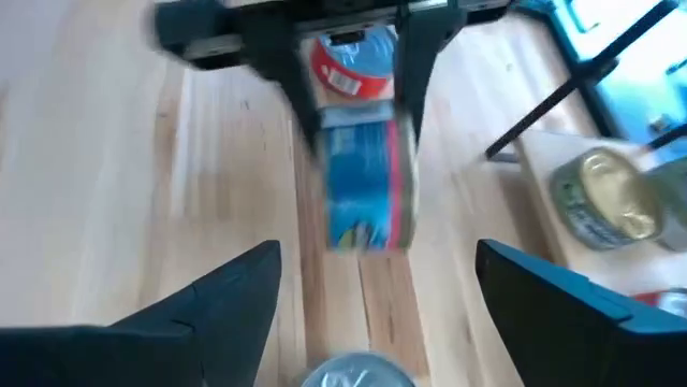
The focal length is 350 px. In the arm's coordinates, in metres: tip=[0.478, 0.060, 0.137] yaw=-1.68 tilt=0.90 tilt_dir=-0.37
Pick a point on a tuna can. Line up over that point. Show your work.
Tuna can: at (604, 198)
Going straight down, the gripper lands at: (299, 321)
Offset right in the image ≈ 0.223 m
Offset up in the image ≈ 0.093 m
Image right, in the arm's axes = (cos(yaw), sin(yaw)) = (cos(-1.68), sin(-1.68)) = (-0.109, -0.994)
Image up, in the arm's axes = (-sin(yaw), cos(yaw)) = (0.994, -0.109)
Move = offset right × image right + offset up × image up = 0.223 × (-0.109, -0.994) + 0.093 × (0.994, -0.109) = (0.068, -0.232) m
Target = tip + move = (0.478, 0.060) + (0.068, -0.232) = (0.546, -0.172) m
Length of the move = √(0.068² + (-0.232)²) = 0.242 m
Lined up before the move (within 0.02 m)? 0.242 ≥ 0.02, so no
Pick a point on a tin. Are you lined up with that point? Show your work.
Tin: at (667, 176)
Going straight down, the gripper lands at: (299, 321)
Offset right in the image ≈ 0.309 m
Offset up in the image ≈ 0.126 m
Image right, in the arm's axes = (cos(yaw), sin(yaw)) = (cos(-1.68), sin(-1.68)) = (-0.109, -0.994)
Image up, in the arm's axes = (-sin(yaw), cos(yaw)) = (0.994, -0.109)
Move = offset right × image right + offset up × image up = 0.309 × (-0.109, -0.994) + 0.126 × (0.994, -0.109) = (0.092, -0.321) m
Target = tip + move = (0.478, 0.060) + (0.092, -0.321) = (0.570, -0.261) m
Length of the move = √(0.092² + (-0.321)²) = 0.334 m
Lined up (within 0.02 m)? 0.334 ≥ 0.02, so no
